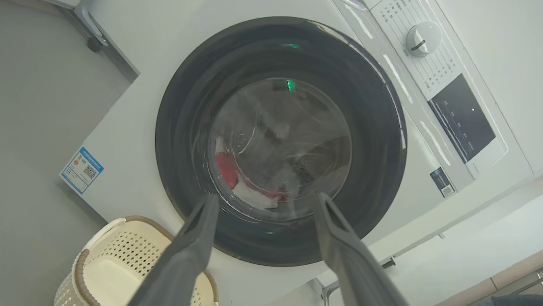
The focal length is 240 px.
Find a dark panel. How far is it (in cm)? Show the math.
Position in the image: (461, 118)
Opposite edges: (444, 129), (480, 107)
Apparent span = √((480 − 444)² + (129 − 107)²) = 42 px
Actual span ≈ 6.7 cm
Depth = focal length × actual span ÷ apparent span = 240 × 6.7 ÷ 42 = 38.3 cm
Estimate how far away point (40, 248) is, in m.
0.434
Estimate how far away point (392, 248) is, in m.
1.088
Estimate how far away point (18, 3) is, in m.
0.684
